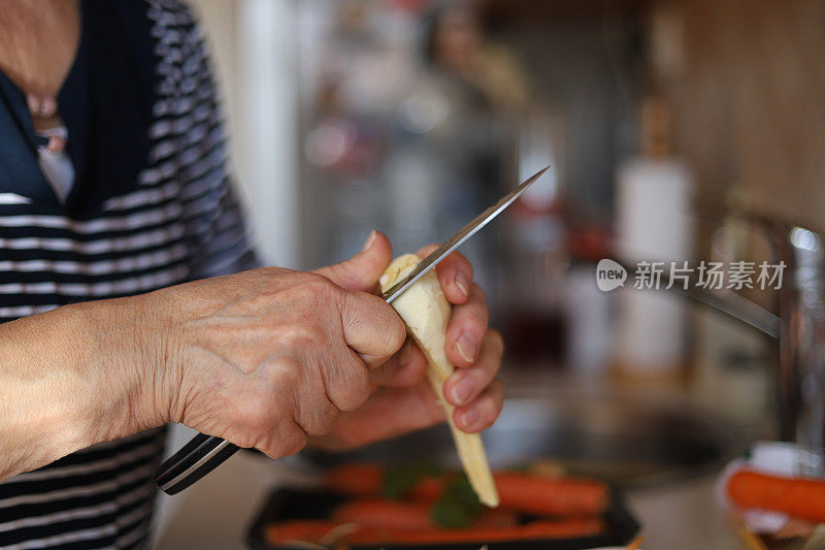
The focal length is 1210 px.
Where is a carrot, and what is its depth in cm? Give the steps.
Position in the image: (423, 537)
Edge pixels: (265, 534), (602, 527)
Apparent span = √((602 − 265)² + (534 − 527)²) = 337 px
Real span ≈ 18.3 cm
Depth = focal length × real span ÷ apparent span = 1210 × 18.3 ÷ 337 = 65.7 cm
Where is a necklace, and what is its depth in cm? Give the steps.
Position in the image: (43, 115)
Edge pixels: (34, 94), (61, 152)
Apparent span = √((61 − 34)² + (152 − 94)²) = 64 px
Real span ≈ 3.1 cm
Depth = focal length × real span ÷ apparent span = 1210 × 3.1 ÷ 64 = 58.6 cm
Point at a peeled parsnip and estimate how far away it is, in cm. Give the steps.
Position in the image: (432, 341)
Edge pixels: (401, 256), (490, 506)
Apparent span = √((490 − 401)² + (506 − 256)²) = 265 px
Real span ≈ 12.1 cm
Depth = focal length × real span ÷ apparent span = 1210 × 12.1 ÷ 265 = 55.2 cm
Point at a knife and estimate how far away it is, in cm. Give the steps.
Position in the image: (220, 448)
Edge pixels: (161, 488), (548, 166)
Apparent span = √((548 − 161)² + (488 − 166)²) = 503 px
Real span ≈ 20.9 cm
Depth = focal length × real span ÷ apparent span = 1210 × 20.9 ÷ 503 = 50.3 cm
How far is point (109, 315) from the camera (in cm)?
49.1
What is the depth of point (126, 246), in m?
0.626
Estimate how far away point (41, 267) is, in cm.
58.5
